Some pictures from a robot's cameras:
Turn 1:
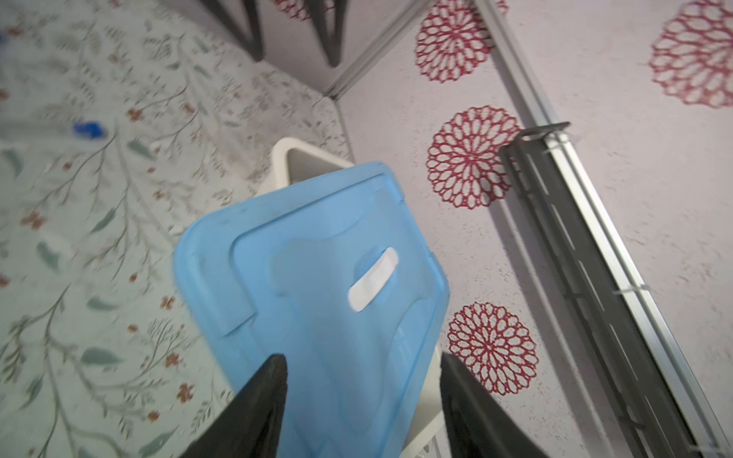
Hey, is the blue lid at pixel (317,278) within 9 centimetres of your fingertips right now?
nope
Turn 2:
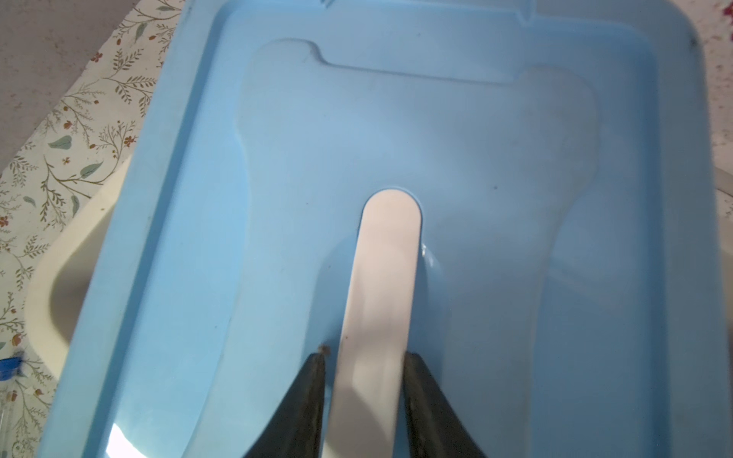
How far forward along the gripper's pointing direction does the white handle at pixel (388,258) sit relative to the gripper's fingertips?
~2.1 centimetres
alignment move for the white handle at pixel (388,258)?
right by 1.1 centimetres, then up by 3.2 centimetres
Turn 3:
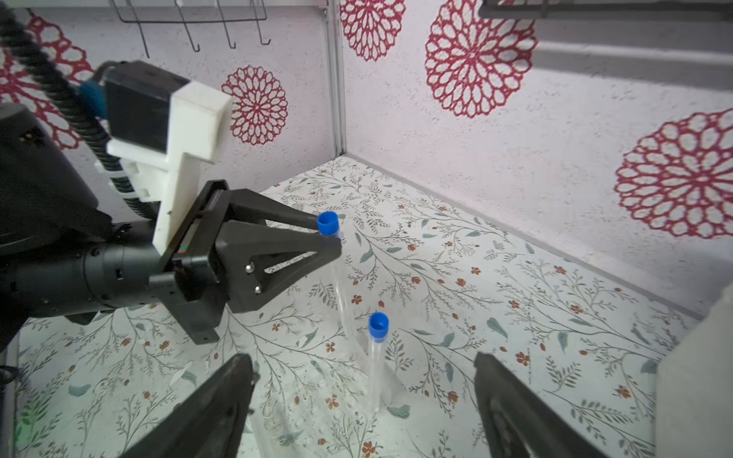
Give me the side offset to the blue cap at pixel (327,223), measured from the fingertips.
left by 2.5 centimetres
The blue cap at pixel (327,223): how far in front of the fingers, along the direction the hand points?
~11.1 centimetres
